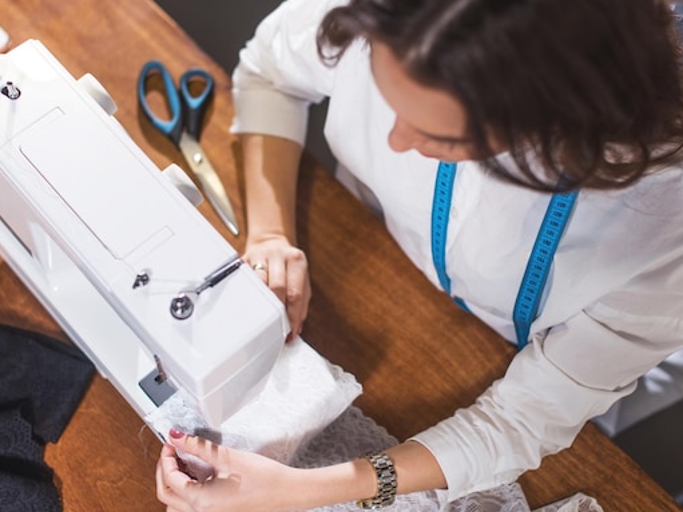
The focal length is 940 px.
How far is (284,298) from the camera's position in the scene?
1272mm

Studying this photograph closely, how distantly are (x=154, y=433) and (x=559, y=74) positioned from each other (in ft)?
2.37

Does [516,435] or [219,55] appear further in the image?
[219,55]

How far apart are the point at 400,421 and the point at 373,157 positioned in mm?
373

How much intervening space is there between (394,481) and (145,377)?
340mm

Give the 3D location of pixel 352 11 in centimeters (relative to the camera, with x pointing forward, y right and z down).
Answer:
(88, 1, -23)

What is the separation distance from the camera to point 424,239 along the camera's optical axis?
52.4 inches

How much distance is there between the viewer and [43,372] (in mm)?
1274

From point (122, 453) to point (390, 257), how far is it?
1.54 feet

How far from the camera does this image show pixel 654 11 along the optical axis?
93 centimetres

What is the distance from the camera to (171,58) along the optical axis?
4.82 ft

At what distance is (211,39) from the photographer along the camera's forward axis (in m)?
2.50

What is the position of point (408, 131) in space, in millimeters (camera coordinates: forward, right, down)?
(969, 69, -128)

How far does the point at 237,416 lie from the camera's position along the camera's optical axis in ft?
3.84

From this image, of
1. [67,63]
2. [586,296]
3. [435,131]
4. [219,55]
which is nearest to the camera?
[435,131]

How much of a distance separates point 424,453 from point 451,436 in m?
0.04

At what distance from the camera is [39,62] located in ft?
3.40

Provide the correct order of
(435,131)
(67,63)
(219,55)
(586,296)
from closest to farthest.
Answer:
(435,131) → (586,296) → (67,63) → (219,55)

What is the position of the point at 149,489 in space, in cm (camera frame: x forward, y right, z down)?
(124, -25, 31)

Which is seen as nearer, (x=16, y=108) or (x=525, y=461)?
(x=16, y=108)

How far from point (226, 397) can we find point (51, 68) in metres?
0.41

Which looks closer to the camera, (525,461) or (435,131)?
(435,131)

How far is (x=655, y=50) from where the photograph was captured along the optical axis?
3.01ft
